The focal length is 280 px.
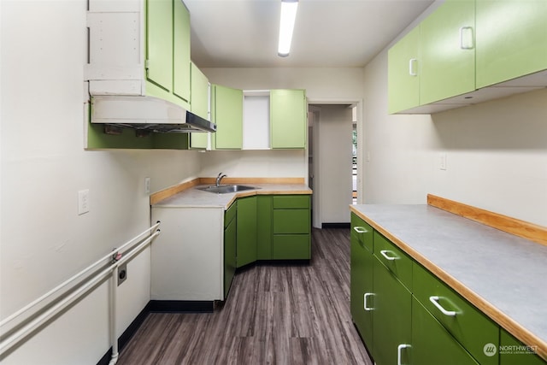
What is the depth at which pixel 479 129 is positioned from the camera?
1.68 meters

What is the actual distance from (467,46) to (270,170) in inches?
113

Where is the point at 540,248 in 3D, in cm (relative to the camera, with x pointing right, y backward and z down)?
(109, -116, 27)

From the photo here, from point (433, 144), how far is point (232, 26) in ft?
6.73

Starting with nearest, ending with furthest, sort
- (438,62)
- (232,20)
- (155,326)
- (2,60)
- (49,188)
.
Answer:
1. (2,60)
2. (49,188)
3. (438,62)
4. (155,326)
5. (232,20)

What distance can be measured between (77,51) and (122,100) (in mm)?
296

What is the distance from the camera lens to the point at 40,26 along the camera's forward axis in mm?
1163

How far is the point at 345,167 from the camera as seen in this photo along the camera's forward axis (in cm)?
487

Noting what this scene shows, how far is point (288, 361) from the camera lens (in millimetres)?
1748

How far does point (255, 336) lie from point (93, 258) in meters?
1.18

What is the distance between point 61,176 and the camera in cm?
130

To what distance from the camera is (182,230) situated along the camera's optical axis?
231cm

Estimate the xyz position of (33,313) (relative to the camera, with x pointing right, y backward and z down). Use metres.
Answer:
(-0.98, -1.15, 0.53)

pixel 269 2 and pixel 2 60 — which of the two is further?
pixel 269 2

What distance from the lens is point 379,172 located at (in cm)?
333

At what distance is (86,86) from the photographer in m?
1.46

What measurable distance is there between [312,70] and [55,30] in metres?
3.13

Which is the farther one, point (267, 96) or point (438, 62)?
point (267, 96)

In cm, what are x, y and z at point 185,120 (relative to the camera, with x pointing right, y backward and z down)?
(-48, -153, -34)

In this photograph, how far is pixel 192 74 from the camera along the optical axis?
97.1 inches

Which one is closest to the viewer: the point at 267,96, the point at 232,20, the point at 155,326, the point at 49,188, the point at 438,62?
the point at 49,188

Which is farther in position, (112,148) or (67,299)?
(112,148)

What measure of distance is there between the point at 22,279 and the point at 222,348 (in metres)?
1.24
